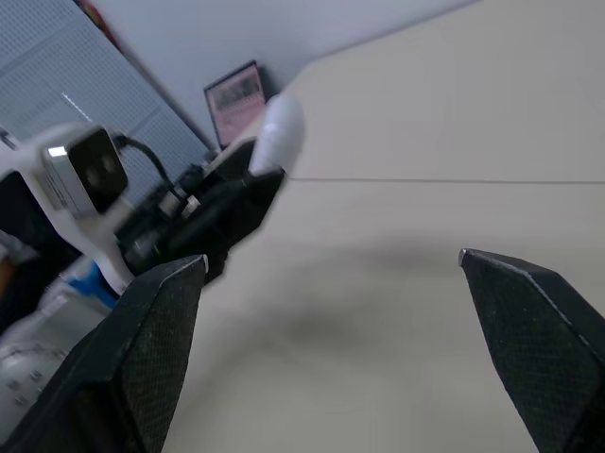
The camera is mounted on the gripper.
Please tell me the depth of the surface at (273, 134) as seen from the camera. That's 17.7 cm.
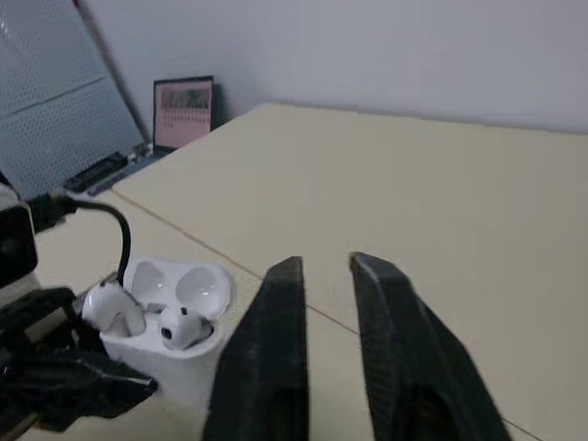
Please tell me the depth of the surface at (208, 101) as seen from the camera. That's 97.4 cm.
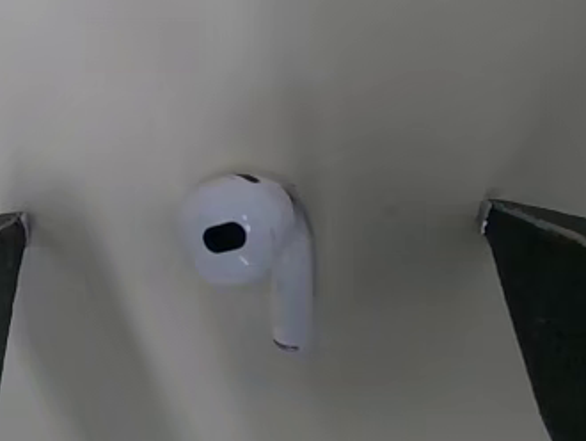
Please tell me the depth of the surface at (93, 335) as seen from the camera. That's 10.8 cm.
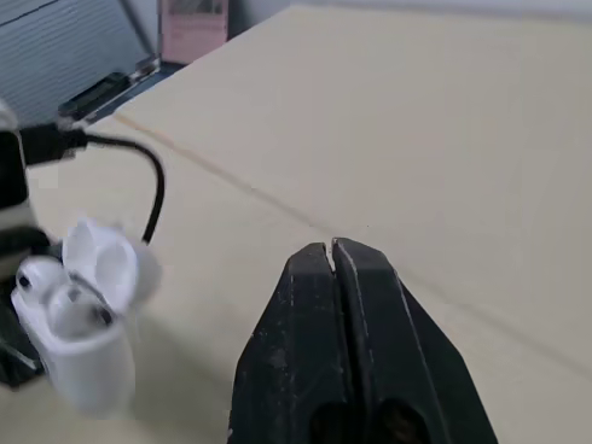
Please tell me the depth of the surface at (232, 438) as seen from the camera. That's 5.6 cm.
